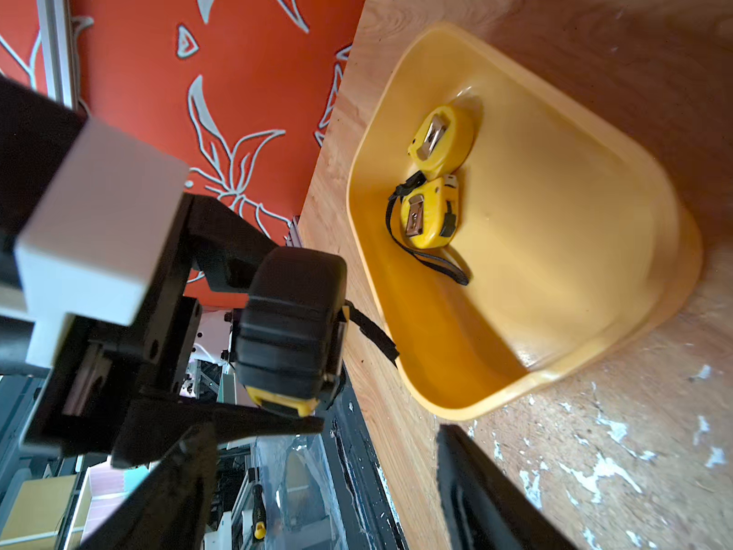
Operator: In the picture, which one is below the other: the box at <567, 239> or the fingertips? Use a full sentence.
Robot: The fingertips appear below the box at <567, 239> in the picture.
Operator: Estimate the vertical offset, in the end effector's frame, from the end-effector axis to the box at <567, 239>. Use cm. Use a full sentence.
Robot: The end-effector-frame vertical offset from the gripper line to the box at <567, 239> comes out to 1.9 cm up.
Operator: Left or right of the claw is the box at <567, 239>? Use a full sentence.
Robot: From the hand's current position, the box at <567, 239> is to the right.
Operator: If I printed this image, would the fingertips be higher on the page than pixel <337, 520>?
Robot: Yes.
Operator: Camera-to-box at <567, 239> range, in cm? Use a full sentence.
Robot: The box at <567, 239> lies at roughly 18.6 cm from the camera.
